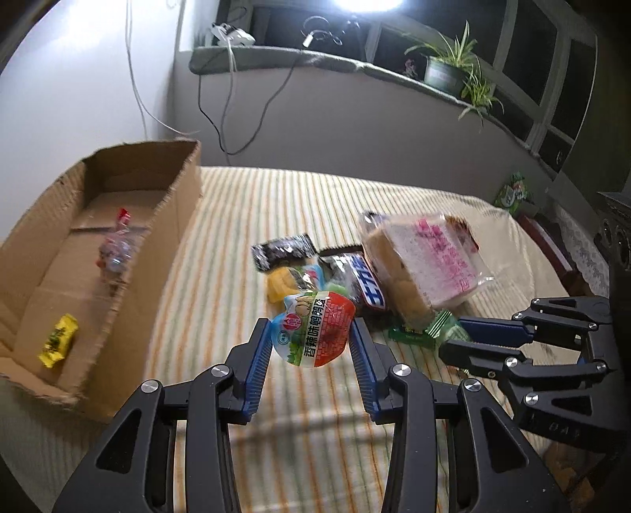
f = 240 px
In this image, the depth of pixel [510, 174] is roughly 68.5 centimeters.
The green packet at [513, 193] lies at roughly 67.4 centimeters from the camera.
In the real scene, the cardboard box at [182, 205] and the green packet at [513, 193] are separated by 105.0 centimeters, point to point.
